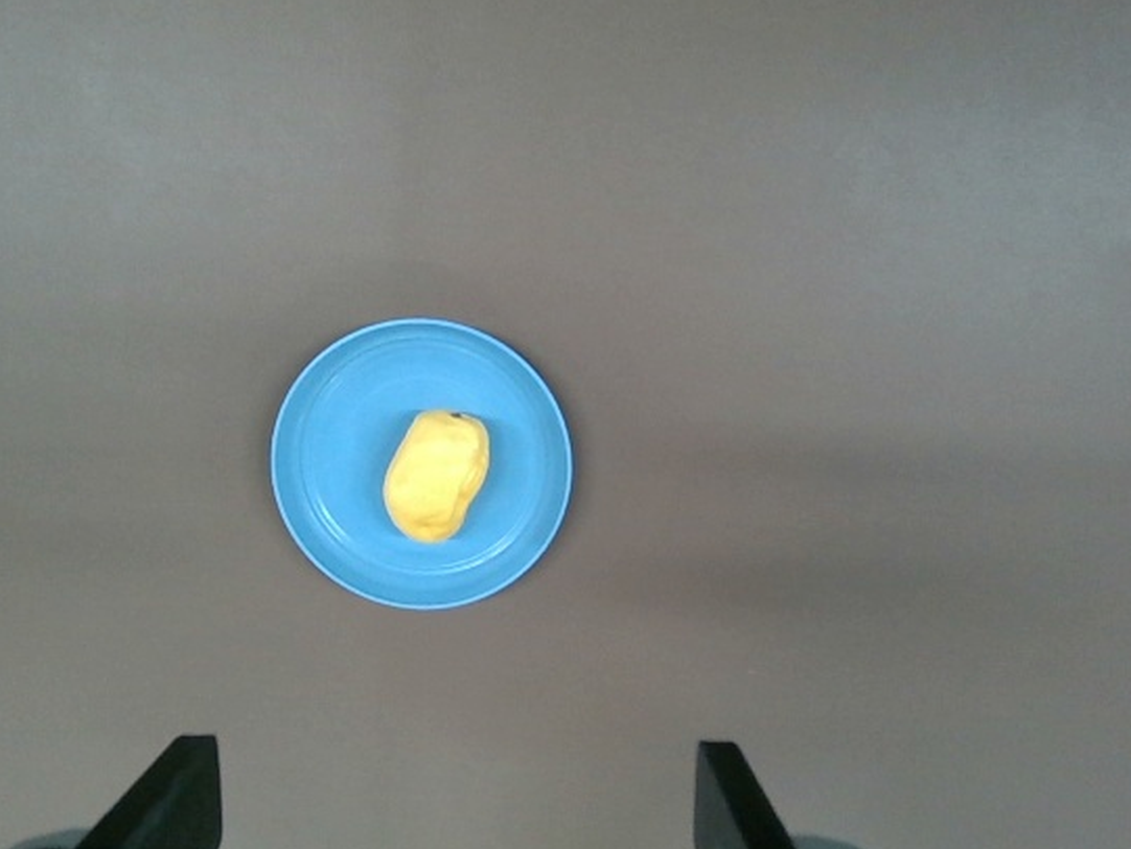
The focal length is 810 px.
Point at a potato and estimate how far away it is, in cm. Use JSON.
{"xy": [435, 477], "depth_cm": 50.9}
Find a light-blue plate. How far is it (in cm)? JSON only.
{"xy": [316, 461], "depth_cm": 54.8}
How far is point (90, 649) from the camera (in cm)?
59.1
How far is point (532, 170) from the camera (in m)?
0.513
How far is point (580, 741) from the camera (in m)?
0.606
